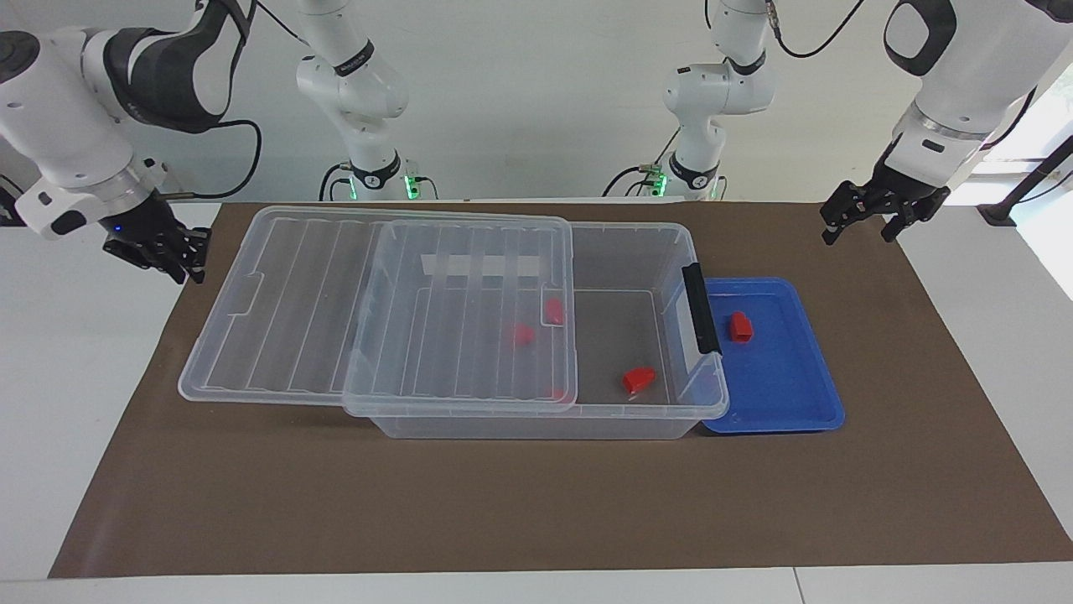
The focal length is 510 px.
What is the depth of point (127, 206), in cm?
60.6
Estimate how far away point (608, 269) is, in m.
1.135
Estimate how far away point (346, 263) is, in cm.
89.4
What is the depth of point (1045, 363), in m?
1.028
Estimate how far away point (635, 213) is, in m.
1.241
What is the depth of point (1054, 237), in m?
2.248
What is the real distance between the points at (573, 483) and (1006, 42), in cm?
76.8
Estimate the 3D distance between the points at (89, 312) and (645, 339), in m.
1.123
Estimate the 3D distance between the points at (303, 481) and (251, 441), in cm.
12.7
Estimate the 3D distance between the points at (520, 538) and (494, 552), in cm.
4.4
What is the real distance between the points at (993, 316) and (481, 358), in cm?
109.3
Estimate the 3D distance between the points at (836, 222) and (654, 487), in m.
0.495
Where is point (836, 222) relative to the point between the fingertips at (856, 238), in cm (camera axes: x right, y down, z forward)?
-6.0, -1.5, -5.3
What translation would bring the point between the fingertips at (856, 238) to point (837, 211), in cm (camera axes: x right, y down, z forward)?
-6.9, -2.7, -6.9
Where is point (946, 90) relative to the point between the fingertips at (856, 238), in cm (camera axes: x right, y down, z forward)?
-3.2, -13.1, -20.5
